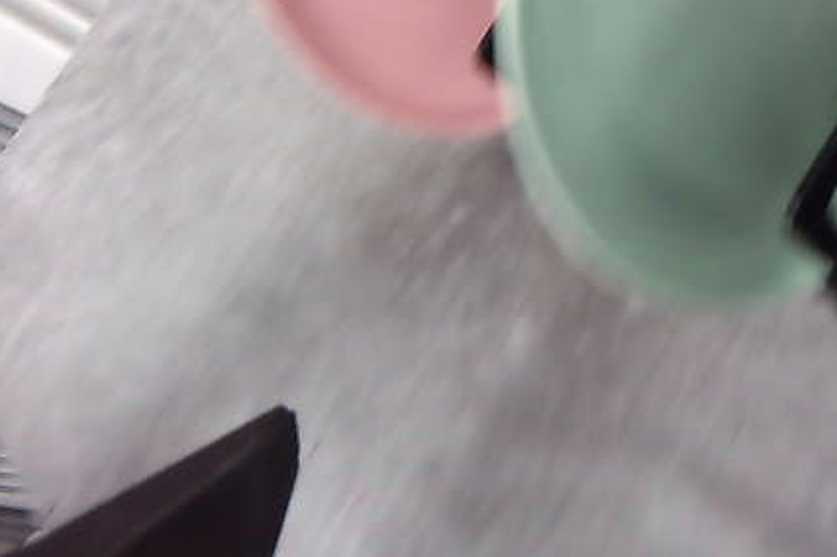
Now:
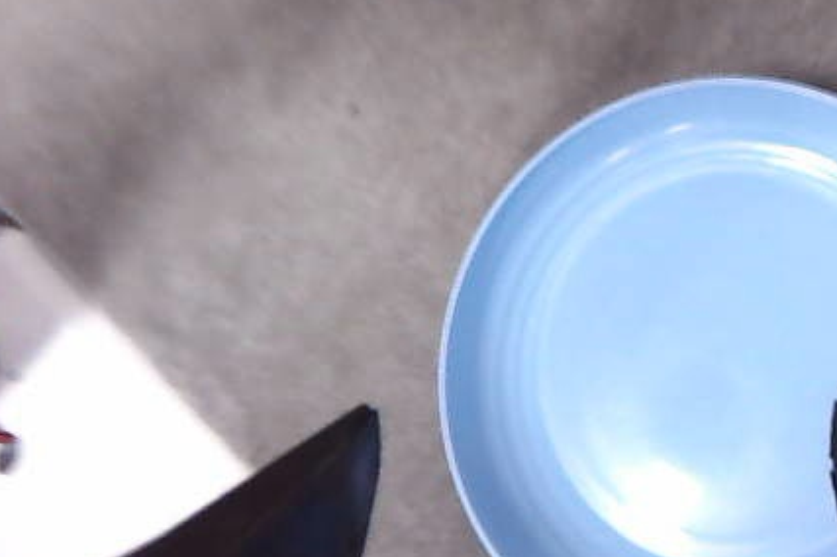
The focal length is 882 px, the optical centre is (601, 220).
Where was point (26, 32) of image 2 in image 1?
[73, 347]
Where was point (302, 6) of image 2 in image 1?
[285, 343]
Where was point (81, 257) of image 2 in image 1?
out of view
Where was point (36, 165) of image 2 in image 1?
[67, 476]
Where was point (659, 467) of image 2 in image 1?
out of view
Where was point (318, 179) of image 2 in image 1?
hidden
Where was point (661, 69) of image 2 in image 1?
[567, 431]
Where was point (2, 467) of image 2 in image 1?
out of view
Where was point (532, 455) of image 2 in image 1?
out of view
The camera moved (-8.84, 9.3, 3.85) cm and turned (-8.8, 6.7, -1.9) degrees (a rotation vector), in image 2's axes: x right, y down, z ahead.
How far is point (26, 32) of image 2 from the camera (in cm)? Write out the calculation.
In image 1: (73, 347)
Lens distortion: small
Without the rotation = (73, 347) rotated by (8.8, -6.7, 1.9) degrees = (-75, 195)
Parallax in y = 195 - 32 = 163 px
Pixels from centre = 195 - 220 = -25 px
Depth = (focal length * move down - pixels from centre * move ahead) / parallax = (882 * 9.3 - (-25) * 3.85) / 163 = (8202.6 - (-96.25)) / 163 = 8298.85 / 163 = 50.9 cm
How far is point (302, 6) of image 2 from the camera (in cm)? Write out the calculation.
In image 1: (285, 343)
Lens distortion: small
Without the rotation = (285, 343) rotated by (8.8, -6.7, 1.9) degrees = (164, 197)
Parallax in y = 197 - 6 = 191 px
Pixels from centre = 197 - 220 = -23 px
Depth = (focal length * move down - pixels from centre * move ahead) / parallax = (882 * 9.3 - (-23) * 3.85) / 191 = (8202.6 - (-88.55)) / 191 = 8291.15 / 191 = 43.4 cm
